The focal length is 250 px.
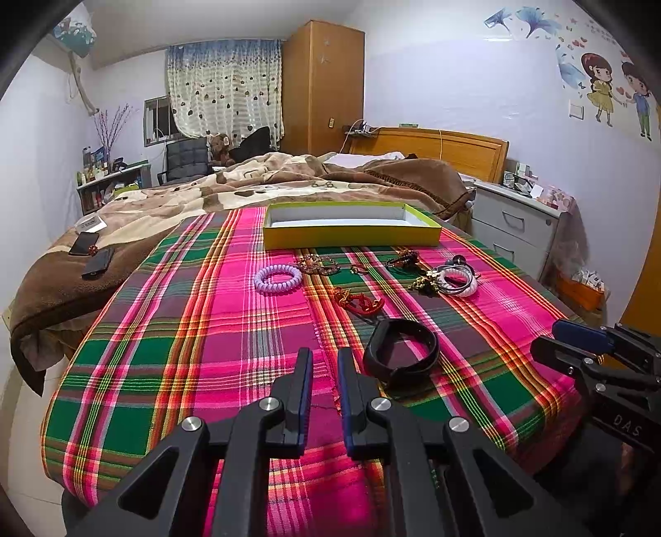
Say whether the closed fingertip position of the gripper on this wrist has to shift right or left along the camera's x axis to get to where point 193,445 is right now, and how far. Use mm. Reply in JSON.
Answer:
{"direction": "left", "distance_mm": 37}

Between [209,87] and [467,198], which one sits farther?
[209,87]

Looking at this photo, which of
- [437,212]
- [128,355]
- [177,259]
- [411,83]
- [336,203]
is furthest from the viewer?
[411,83]

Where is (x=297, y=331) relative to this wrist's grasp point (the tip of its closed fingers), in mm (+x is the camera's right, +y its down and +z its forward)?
(-26, 2, 83)

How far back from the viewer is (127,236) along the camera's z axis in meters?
0.577

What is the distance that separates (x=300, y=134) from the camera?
205.1cm

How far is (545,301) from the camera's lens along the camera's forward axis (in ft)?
0.845

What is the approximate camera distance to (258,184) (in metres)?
1.168

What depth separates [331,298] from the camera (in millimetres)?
257

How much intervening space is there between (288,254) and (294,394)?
0.913 feet

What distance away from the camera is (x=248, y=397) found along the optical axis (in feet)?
0.501

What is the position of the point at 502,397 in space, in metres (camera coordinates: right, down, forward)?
(0.132, 0.082, 0.146)

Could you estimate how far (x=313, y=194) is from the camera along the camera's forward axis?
0.922m

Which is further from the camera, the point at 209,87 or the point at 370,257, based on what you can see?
the point at 209,87

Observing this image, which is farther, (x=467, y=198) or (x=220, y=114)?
(x=220, y=114)

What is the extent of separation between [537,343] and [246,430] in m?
0.175

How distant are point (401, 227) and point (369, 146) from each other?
1.948m

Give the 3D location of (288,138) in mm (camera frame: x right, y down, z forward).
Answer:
(-404, -1569, 2299)

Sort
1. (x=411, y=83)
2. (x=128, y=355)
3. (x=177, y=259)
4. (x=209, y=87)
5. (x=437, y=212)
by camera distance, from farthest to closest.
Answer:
(x=209, y=87)
(x=411, y=83)
(x=437, y=212)
(x=177, y=259)
(x=128, y=355)

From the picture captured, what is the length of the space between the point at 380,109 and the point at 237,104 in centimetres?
152.2

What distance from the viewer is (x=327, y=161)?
6.068ft

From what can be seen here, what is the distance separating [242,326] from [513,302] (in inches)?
12.22

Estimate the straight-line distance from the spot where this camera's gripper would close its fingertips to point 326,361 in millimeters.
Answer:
58

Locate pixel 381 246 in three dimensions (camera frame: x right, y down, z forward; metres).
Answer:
(0.082, -0.064, 0.375)

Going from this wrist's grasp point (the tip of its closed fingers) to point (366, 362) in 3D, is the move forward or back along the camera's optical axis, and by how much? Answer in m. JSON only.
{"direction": "forward", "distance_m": 0.044}

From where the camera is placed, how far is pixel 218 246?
1.214 feet

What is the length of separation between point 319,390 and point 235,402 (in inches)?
2.25
